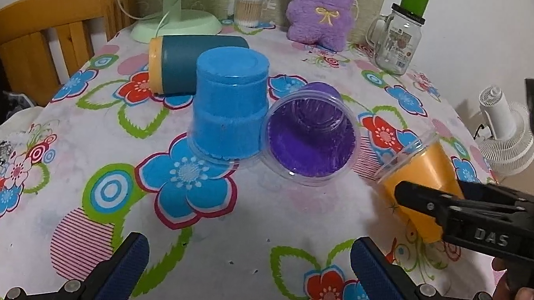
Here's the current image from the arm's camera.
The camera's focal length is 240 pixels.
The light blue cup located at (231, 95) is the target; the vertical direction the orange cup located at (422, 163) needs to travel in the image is up.
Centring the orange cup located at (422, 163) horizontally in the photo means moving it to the left.
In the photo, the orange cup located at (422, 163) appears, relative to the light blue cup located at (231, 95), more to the right.
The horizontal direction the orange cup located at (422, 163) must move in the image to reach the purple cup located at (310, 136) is left.
